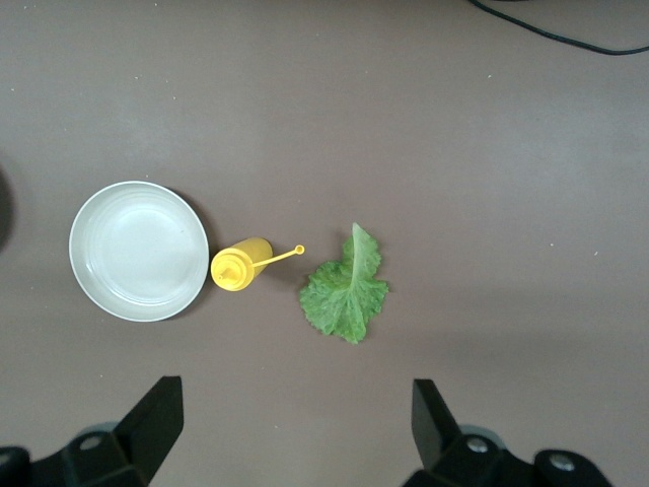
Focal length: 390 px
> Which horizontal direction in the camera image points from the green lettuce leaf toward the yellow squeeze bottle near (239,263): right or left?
Left.
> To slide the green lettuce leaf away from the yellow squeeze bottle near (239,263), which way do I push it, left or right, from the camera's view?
Right.
